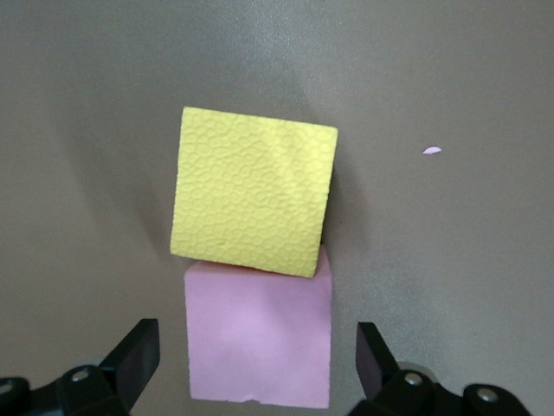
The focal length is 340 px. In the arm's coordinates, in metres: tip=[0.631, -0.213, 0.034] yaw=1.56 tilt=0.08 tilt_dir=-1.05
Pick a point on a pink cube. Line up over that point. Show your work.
Pink cube: pixel (260, 336)
Going straight down, the gripper lands at: (258, 338)
Gap right in the image ≈ 0.004 m
Gap up in the image ≈ 0.011 m
Image right, in the arm's axes = (cos(yaw), sin(yaw)) = (cos(1.56), sin(1.56)) = (0.011, 1.000)
Image up, in the arm's axes = (-sin(yaw), cos(yaw)) = (-1.000, 0.011)
Move = gap right × image right + gap up × image up = 0.004 × (0.011, 1.000) + 0.011 × (-1.000, 0.011) = (-0.011, 0.004) m
New position = tip + move = (0.631, -0.213) + (-0.011, 0.004) = (0.620, -0.209) m
Distance to move = √((-0.011)² + 0.004²) = 0.012 m
Lined up to begin with (within 0.02 m)? 0.012 < 0.02, so yes
